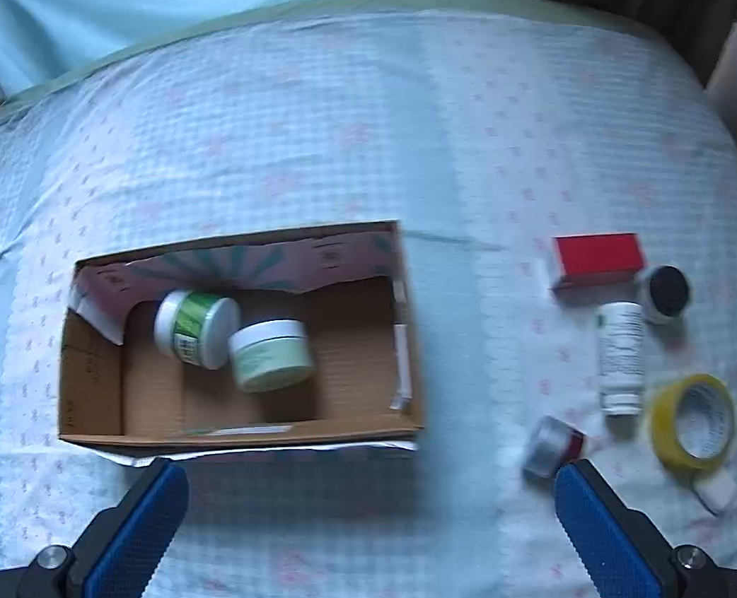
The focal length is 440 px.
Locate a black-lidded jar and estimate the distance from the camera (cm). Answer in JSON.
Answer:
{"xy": [667, 293], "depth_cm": 35.9}

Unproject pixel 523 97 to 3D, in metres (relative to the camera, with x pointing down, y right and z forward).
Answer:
(-0.267, 0.200, 0.500)

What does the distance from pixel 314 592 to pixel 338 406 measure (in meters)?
0.181

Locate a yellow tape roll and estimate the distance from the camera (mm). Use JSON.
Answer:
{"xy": [692, 420], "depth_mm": 349}

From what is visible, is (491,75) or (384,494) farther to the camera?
(491,75)

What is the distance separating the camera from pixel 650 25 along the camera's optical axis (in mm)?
598

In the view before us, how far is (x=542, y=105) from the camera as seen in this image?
49.4cm

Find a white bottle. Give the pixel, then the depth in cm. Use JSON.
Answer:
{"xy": [621, 359], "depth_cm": 34.6}

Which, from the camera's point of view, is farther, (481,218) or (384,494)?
(481,218)

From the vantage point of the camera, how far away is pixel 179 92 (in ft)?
1.808

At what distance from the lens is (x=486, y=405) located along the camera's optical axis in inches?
14.97

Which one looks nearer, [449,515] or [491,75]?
[449,515]

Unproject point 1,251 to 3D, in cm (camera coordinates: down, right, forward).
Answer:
(-9.1, -57.3, 49.7)

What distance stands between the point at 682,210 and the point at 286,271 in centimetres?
47.5

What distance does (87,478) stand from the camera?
0.384 meters

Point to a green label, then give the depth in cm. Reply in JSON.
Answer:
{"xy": [195, 329], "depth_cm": 35.8}

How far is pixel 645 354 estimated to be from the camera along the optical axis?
0.379 meters

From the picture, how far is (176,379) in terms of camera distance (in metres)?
0.407

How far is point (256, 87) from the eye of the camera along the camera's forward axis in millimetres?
533

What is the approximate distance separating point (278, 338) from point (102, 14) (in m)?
0.957

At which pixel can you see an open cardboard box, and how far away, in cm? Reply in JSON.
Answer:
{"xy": [93, 394], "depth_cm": 36.1}

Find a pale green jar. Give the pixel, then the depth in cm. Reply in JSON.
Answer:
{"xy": [271, 355], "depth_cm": 34.7}

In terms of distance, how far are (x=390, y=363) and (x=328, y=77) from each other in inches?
15.39
